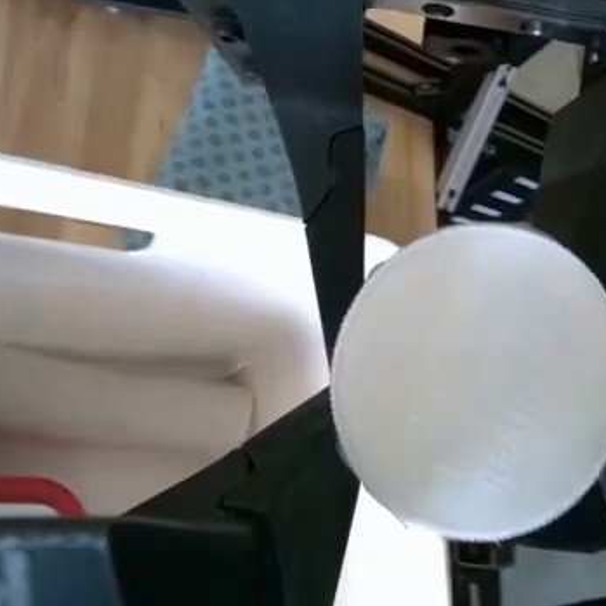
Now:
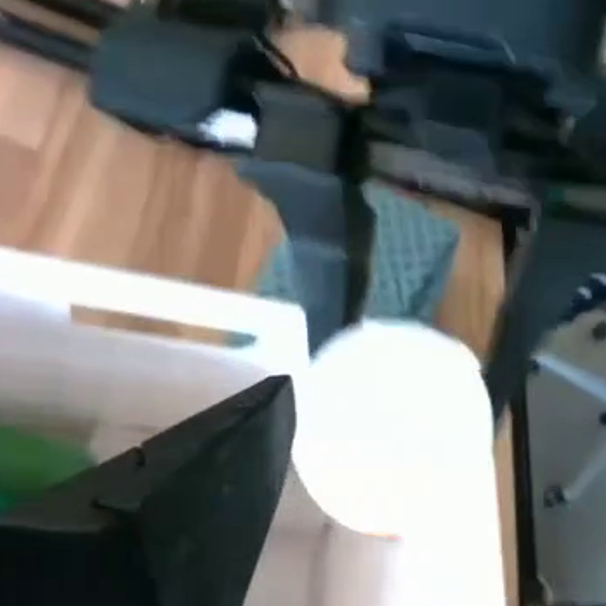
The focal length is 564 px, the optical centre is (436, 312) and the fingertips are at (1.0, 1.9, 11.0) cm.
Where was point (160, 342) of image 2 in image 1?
[39, 245]
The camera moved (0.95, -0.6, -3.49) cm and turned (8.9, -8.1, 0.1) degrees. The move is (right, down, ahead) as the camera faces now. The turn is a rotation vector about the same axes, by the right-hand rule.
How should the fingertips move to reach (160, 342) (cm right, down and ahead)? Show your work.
Match in image 1: (39, 245)
Lens distortion: small, but the point shifts too little to triangulate reliably
Depth by eye ≈ 26.8 cm
Right of the camera = (x - centre x) × depth / focal length = (160 - 436) × 26.8 / 564 = -13.1 cm
Down from the camera = (y - centre y) × depth / focal length = (342 - 312) × 26.8 / 564 = 1.4 cm
Offset = (right, down, depth) - fingertips = (-13.1, 1.4, 26.8) - (1.0, 1.9, 11.0) = (-14.1, -0.5, 15.8) cm
Would the fingertips close on that exact spot? no
